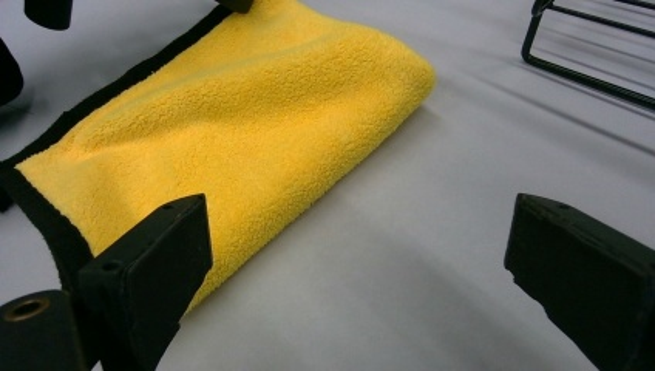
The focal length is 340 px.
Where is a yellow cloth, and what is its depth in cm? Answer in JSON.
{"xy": [251, 122], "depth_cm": 17.9}
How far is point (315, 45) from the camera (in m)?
0.172
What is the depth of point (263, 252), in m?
0.157
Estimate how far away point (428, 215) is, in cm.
15.2
